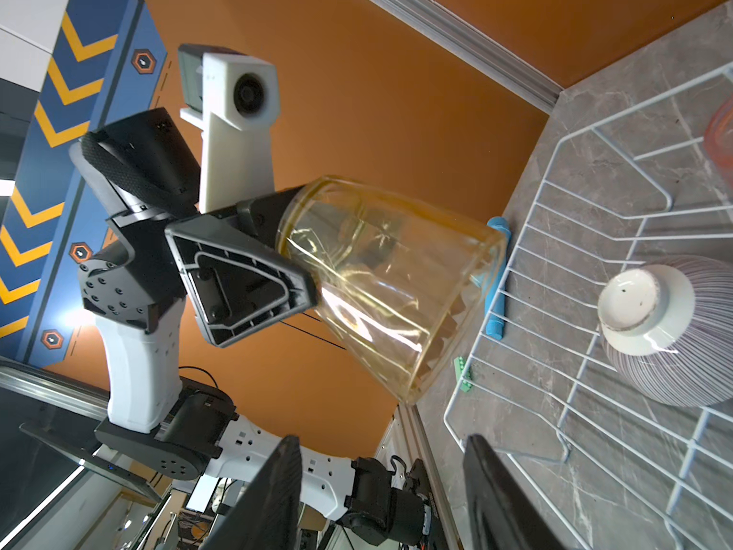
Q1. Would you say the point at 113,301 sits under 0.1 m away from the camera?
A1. no

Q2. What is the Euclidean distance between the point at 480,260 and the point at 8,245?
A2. around 0.980 m

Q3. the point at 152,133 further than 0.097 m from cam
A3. yes

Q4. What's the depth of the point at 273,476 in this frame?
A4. around 0.076 m

